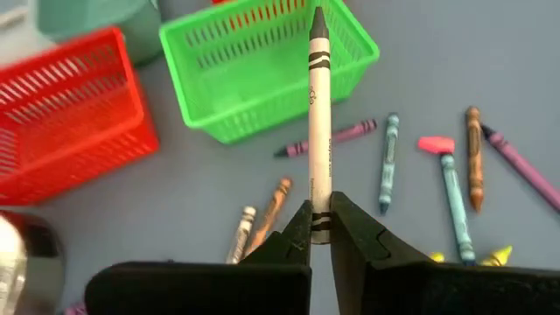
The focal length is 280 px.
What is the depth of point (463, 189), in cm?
21.8
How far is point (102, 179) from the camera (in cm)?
24.8
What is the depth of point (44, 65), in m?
0.243
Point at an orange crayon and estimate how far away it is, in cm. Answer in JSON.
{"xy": [473, 113], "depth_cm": 23.6}
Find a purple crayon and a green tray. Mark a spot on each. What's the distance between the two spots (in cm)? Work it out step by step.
Purple crayon: at (366, 126), depth ≈ 24.1 cm
Green tray: at (236, 45), depth ≈ 27.5 cm
Difference in the image plane ≈ 14.3 cm
Depth difference = 27.5 - 24.1 = 3.4 cm
Distance = √(difference in the image plane² + depth difference²) = √(14.3² + 3.4²) = 14.7 cm
